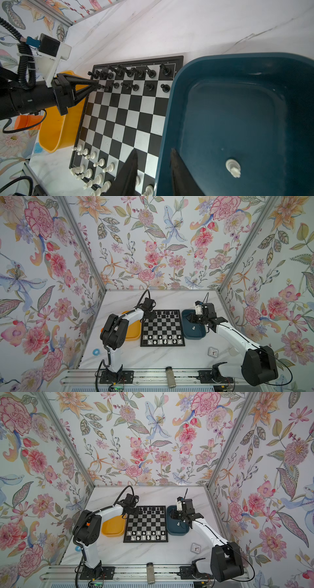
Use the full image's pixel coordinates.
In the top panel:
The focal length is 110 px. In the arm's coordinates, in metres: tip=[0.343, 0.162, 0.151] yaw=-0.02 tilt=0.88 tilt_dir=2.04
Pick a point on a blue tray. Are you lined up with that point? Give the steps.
Blue tray: at (238, 110)
Going straight down, the gripper lands at: (186, 139)
Offset right in the image ≈ 0.087 m
Offset up in the image ≈ 0.046 m
Image right, in the arm's axes = (cos(yaw), sin(yaw)) = (cos(-0.02), sin(-0.02)) = (1.000, -0.020)
Image up, in the arm's axes = (-sin(yaw), cos(yaw)) = (0.020, 1.000)
Move = offset right · image right + offset up · image up = 0.087 · (1.000, -0.020) + 0.046 · (0.020, 1.000) = (0.088, 0.044) m
New position = tip + move = (0.343, 0.162) + (0.088, 0.044) = (0.431, 0.206) m
Length of the move = √(0.088² + 0.044²) = 0.098 m
Lined up (within 0.02 m)? 0.098 ≥ 0.02, so no
